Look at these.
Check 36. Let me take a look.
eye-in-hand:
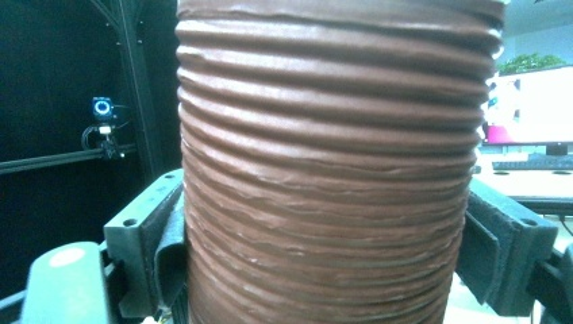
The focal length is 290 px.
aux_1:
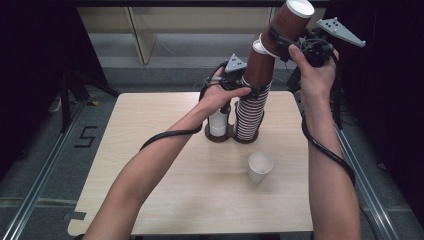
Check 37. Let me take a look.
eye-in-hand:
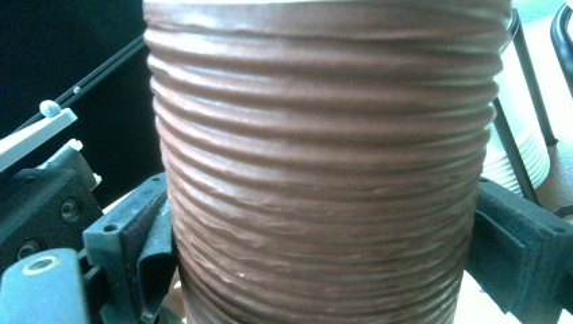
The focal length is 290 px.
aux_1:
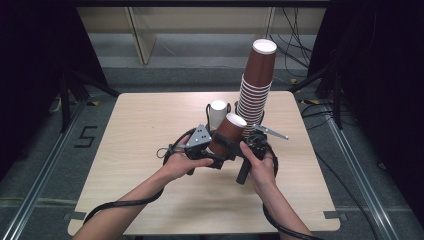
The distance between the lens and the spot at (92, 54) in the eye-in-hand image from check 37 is 100 cm.
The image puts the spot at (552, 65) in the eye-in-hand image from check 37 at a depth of 29 cm.
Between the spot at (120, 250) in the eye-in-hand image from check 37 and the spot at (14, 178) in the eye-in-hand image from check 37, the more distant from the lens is the spot at (14, 178) in the eye-in-hand image from check 37.
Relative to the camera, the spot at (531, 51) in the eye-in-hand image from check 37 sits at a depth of 32 cm.
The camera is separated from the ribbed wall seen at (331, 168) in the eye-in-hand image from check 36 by 5 cm.
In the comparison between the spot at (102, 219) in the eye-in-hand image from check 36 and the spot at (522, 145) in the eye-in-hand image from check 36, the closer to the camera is the spot at (102, 219) in the eye-in-hand image from check 36.
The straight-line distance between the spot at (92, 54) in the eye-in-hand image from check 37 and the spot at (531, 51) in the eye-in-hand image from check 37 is 118 cm.
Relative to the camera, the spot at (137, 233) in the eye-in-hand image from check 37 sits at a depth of 6 cm.
